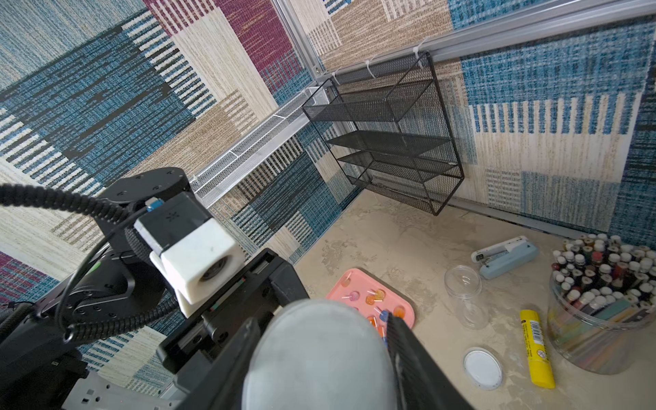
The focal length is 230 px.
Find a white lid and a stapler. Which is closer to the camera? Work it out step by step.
White lid: pixel (483, 370), depth ≈ 37.8 cm
Stapler: pixel (506, 255), depth ≈ 45.1 cm
Depths: 37.8 < 45.1
Closer: white lid
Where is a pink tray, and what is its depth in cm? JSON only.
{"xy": [363, 284], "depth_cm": 59.8}
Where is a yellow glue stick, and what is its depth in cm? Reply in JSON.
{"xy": [534, 340], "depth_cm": 35.5}
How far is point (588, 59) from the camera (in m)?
0.308
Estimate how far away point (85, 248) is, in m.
0.546
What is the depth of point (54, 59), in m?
0.450
